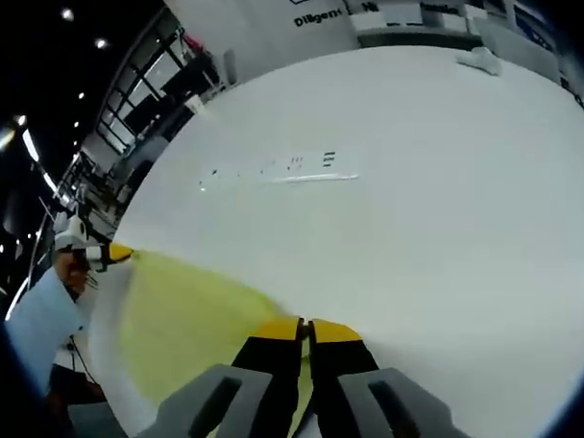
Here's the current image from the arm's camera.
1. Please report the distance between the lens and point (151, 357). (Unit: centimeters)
15.0 centimeters
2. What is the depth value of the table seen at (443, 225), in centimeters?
13.2 centimeters
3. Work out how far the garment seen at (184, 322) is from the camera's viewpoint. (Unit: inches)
6.6 inches
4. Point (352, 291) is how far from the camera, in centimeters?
14.0 centimeters
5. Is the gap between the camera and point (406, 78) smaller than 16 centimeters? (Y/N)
N
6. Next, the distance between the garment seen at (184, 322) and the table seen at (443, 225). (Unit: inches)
10.1 inches
